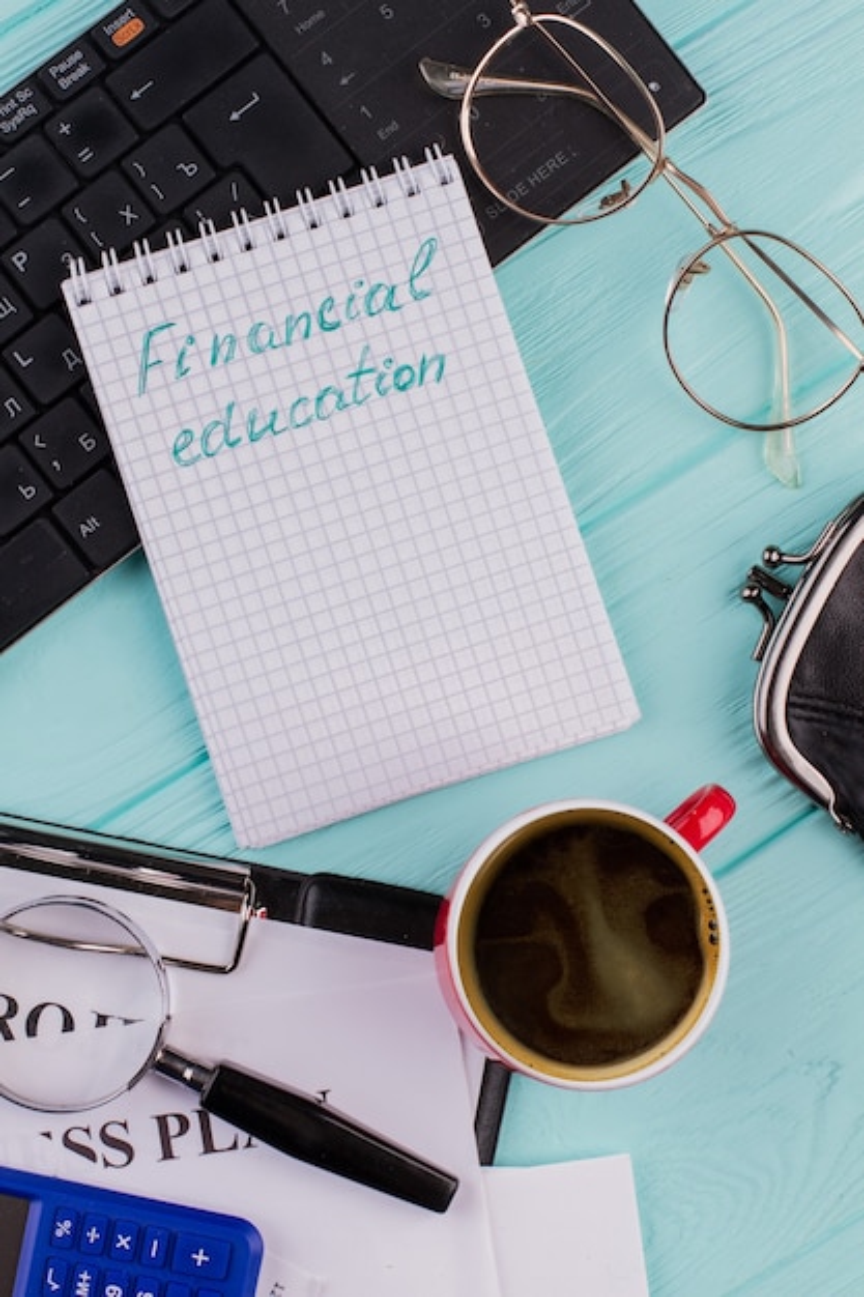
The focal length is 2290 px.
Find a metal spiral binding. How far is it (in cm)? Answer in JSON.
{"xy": [249, 228], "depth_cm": 57.7}
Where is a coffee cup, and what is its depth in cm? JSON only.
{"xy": [589, 939], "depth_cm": 55.3}
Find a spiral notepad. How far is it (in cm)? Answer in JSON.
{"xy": [351, 504], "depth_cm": 58.1}
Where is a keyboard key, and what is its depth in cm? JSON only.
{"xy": [257, 137], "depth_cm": 57.5}
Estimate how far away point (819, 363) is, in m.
0.600
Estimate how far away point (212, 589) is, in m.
0.579
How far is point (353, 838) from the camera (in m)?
0.588
